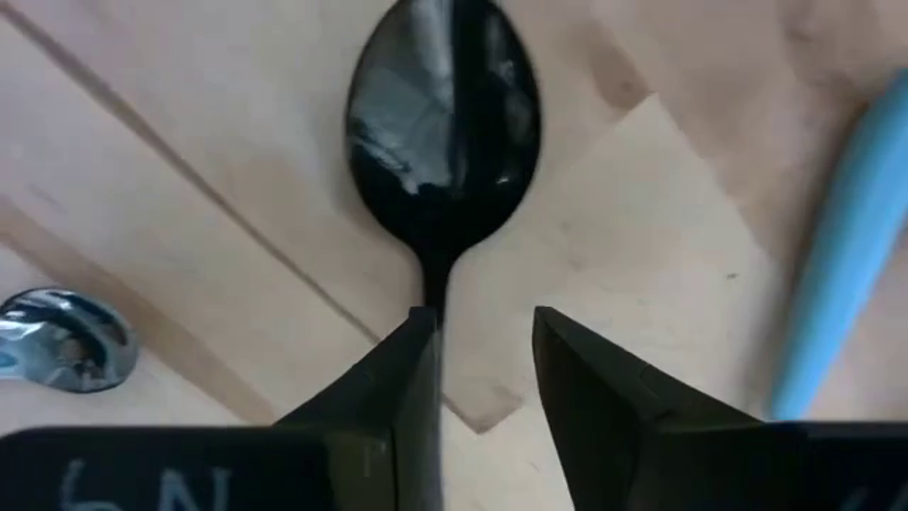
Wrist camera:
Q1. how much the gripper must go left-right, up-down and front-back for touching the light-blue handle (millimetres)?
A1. right: 78 millimetres, up: 22 millimetres, forward: 1 millimetre

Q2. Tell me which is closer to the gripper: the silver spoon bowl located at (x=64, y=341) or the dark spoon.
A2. the dark spoon

